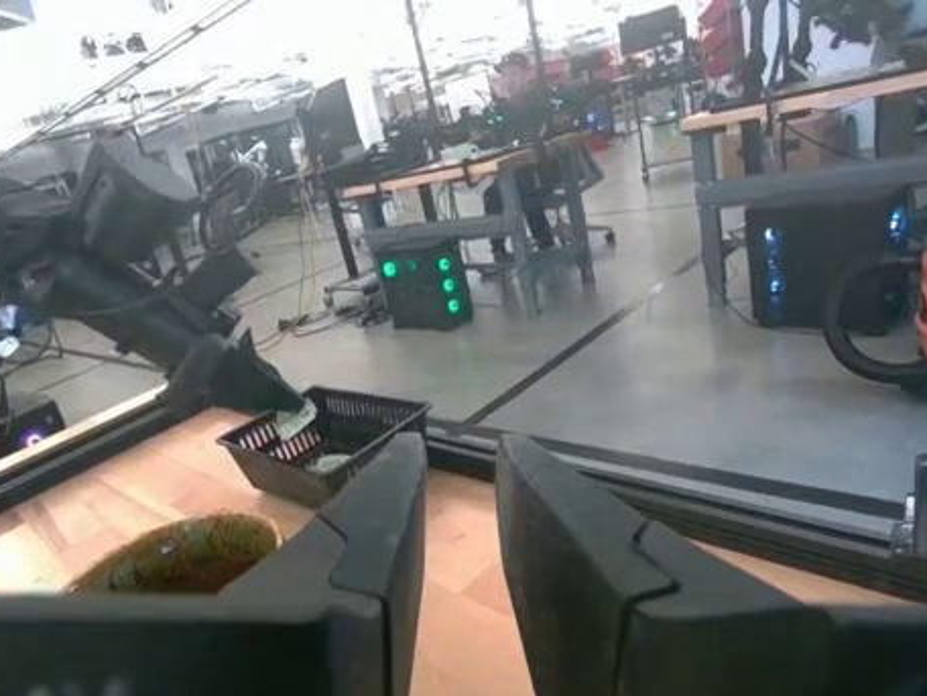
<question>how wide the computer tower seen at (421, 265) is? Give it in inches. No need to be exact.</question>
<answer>about 20 inches</answer>
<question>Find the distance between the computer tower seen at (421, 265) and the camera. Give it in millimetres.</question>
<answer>about 3828 millimetres</answer>
